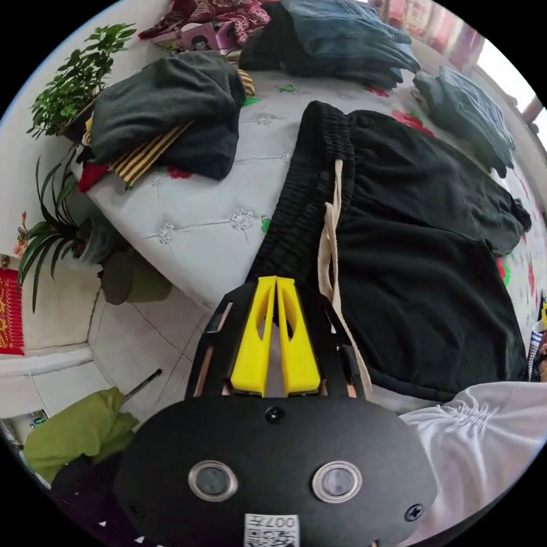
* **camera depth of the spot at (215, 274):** 21.4 cm
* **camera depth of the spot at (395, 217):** 19.4 cm
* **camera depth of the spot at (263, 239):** 21.3 cm
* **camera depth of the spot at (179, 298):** 101.7 cm
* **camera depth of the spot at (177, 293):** 102.1 cm
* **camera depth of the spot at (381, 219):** 19.2 cm
